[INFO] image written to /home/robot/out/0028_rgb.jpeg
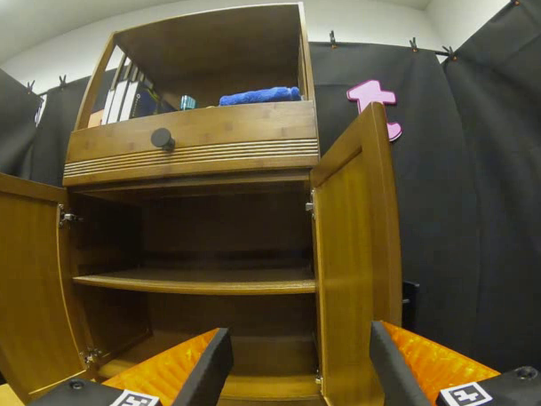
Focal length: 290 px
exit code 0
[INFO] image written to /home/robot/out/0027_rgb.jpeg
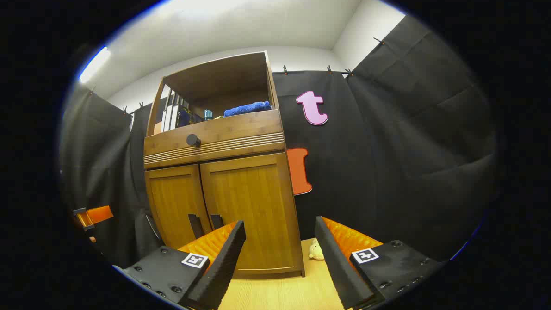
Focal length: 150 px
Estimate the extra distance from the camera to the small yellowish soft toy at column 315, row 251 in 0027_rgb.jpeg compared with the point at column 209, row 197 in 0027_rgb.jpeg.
16.3 centimeters

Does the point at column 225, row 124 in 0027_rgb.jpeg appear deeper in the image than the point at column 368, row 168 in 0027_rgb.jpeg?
Nope

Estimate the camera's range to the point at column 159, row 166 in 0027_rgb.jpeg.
41.7 centimeters

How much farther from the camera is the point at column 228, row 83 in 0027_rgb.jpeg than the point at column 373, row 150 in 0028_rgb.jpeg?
55.5 centimeters

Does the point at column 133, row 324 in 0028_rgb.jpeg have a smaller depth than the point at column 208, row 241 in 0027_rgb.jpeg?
Nope

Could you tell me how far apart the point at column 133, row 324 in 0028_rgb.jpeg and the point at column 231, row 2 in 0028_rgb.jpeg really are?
251.7 centimeters

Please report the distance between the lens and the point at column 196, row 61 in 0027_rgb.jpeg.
155.8 centimeters

